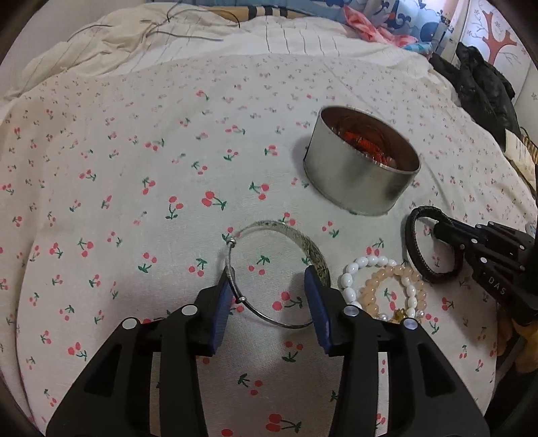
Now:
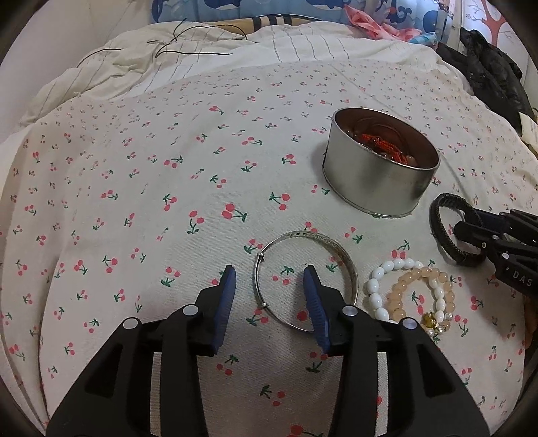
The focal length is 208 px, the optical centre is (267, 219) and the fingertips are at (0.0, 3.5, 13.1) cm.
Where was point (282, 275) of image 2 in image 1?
[258, 265]
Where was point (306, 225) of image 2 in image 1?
[285, 216]
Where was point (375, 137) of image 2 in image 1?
[358, 137]
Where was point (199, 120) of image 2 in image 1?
[184, 104]
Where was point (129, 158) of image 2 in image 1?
[110, 138]
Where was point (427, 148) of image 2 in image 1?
[409, 152]
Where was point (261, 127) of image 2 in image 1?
[245, 116]
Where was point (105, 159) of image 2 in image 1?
[85, 138]
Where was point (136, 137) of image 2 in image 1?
[119, 117]
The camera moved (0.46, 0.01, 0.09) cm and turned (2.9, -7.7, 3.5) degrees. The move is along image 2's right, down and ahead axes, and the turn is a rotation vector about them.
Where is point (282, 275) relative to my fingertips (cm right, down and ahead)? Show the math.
Same point in image 1: (258, 265)
Lens distortion: small
With the camera's turn undone = (258, 265) rotated by (-2.9, 7.7, -3.5) degrees = (289, 276)
Disparity in x = 289 - 282 = 7 px, too small to triangulate
Estimated depth ≈ 12.6 cm
Right of the camera = (x - centre x) × depth / focal length = (282 - 267) × 12.6 / 208 = 0.9 cm
Down from the camera = (y - centre y) × depth / focal length = (275 - 219) × 12.6 / 208 = 3.4 cm
Offset = (right, down, depth) - fingertips = (0.9, 3.4, 12.6) - (0.0, 3.5, 13.1) = (0.9, -0.1, -0.5) cm
Is that point where the fingertips would close? yes
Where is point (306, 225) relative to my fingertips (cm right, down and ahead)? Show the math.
Same point in image 1: (285, 216)
Lens distortion: small
With the camera's turn undone = (285, 216) rotated by (-2.9, 7.7, -3.5) degrees = (314, 225)
Disparity in x = 314 - 306 = 8 px, too small to triangulate
Estimated depth ≈ 14.4 cm
Right of the camera = (x - centre x) × depth / focal length = (306 - 267) × 14.4 / 208 = 2.7 cm
Down from the camera = (y - centre y) × depth / focal length = (225 - 219) × 14.4 / 208 = 0.4 cm
Offset = (right, down, depth) - fingertips = (2.7, 0.4, 14.4) - (0.0, 3.5, 13.1) = (2.7, -3.1, 1.3) cm
Is that point where the fingertips would close? no
